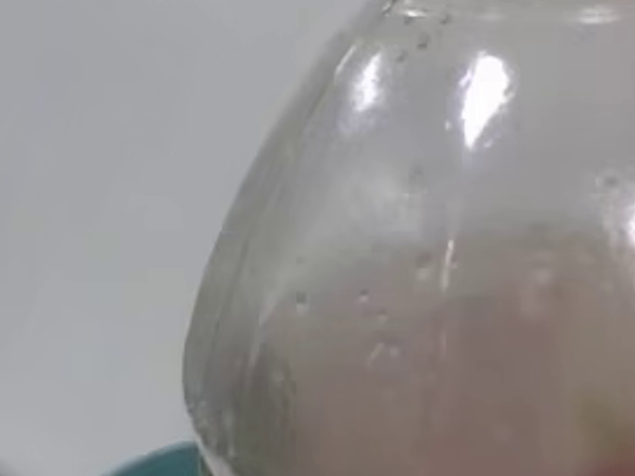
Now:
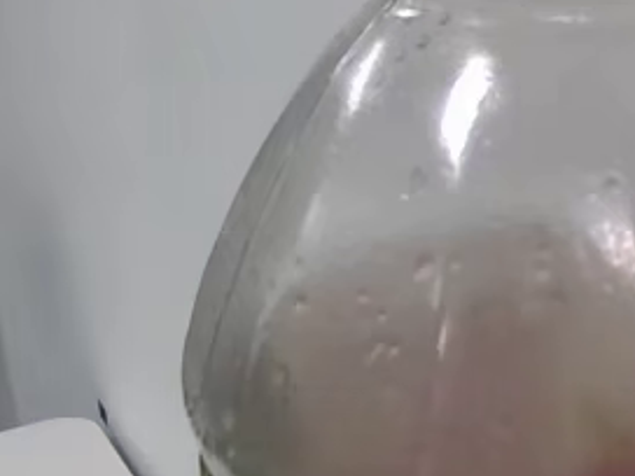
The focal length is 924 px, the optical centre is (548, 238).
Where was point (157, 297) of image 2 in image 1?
[53, 305]
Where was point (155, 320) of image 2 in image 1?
[47, 328]
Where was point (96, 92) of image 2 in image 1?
out of view
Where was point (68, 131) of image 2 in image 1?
out of view
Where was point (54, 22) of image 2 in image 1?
out of view
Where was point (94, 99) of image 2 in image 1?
out of view
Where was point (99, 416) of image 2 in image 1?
out of view
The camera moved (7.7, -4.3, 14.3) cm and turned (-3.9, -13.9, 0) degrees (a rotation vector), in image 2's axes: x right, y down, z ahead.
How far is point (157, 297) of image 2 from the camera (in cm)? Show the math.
Same point in image 1: (53, 305)
Lens distortion: small
Without the rotation = (53, 305) rotated by (3.9, 13.9, 0) degrees = (314, 238)
Shift in x = 314 - 157 = 157 px
Pixels from centre = 314 - 548 = -234 px
Depth = (focal length · move right - pixels from centre · move ahead) / shift = (924 · 7.7 - (-234) · 14.3) / 157 = (7114.8 - (-3346.2)) / 157 = 10461 / 157 = 66.6 cm
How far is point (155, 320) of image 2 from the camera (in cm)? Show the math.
Same point in image 1: (47, 328)
Lens distortion: too large to triangulate
Depth by eye ≈ 69.6 cm
